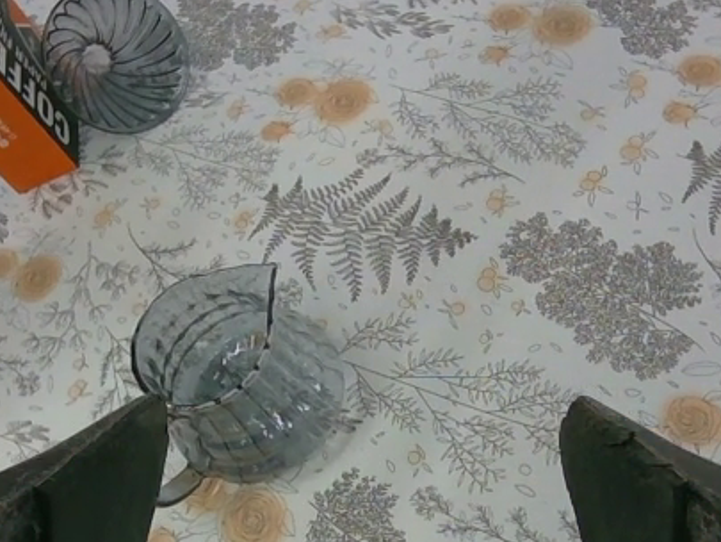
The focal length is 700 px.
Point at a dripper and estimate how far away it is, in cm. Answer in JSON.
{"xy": [118, 57], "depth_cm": 58.6}
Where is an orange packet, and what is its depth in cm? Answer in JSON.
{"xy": [0, 123], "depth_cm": 49.8}
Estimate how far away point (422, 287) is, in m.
0.445
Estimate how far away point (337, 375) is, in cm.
41.6
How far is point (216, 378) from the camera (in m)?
0.401
